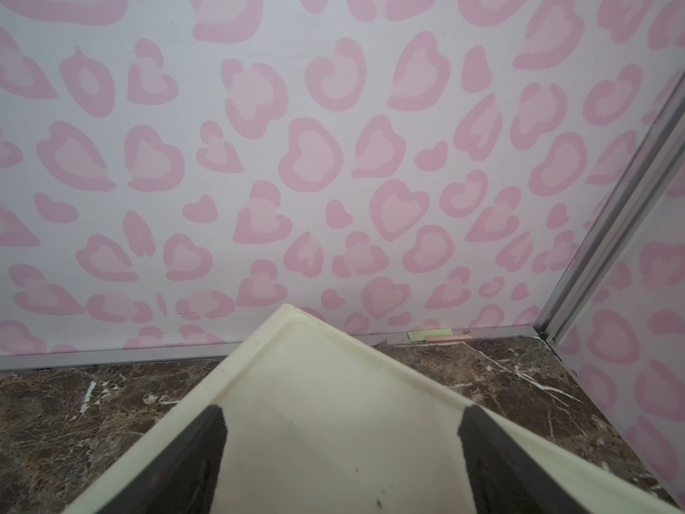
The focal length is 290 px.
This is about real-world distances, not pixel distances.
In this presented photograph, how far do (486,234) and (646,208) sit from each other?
0.187 metres

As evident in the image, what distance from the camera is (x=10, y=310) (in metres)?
0.355

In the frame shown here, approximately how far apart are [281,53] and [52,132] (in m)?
0.226

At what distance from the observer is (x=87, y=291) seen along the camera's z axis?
357mm

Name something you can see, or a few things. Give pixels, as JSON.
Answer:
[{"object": "cabinet", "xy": [325, 379]}]

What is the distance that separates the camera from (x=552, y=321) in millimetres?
471

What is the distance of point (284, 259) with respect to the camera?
1.217 feet

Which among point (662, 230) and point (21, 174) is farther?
point (662, 230)

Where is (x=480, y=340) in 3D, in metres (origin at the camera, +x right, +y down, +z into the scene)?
(0.215, 0.121, 0.449)

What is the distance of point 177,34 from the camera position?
0.247m

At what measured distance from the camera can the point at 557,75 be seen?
299 millimetres

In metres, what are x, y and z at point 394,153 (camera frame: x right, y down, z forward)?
(0.058, -0.107, 0.321)

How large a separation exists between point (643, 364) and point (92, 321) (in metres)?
0.730

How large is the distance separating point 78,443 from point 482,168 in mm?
524

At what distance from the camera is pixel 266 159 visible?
1.007 ft

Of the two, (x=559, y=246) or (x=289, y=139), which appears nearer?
(x=289, y=139)

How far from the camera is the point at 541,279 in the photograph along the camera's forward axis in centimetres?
44.8

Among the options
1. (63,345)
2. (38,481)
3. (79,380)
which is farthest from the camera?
(63,345)
